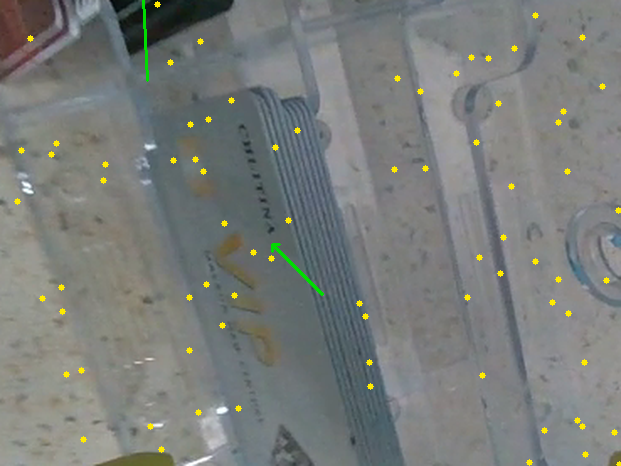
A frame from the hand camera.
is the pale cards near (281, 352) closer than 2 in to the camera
no
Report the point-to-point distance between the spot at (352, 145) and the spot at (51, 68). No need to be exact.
3 in
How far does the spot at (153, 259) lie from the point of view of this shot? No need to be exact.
7 in
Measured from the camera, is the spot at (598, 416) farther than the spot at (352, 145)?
yes
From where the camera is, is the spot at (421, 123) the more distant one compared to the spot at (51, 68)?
yes
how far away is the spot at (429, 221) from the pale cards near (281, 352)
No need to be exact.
3 in
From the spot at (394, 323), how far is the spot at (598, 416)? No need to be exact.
3 in
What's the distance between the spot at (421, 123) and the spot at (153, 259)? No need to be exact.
3 in
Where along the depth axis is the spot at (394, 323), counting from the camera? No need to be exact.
8 in
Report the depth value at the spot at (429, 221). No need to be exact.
7 in
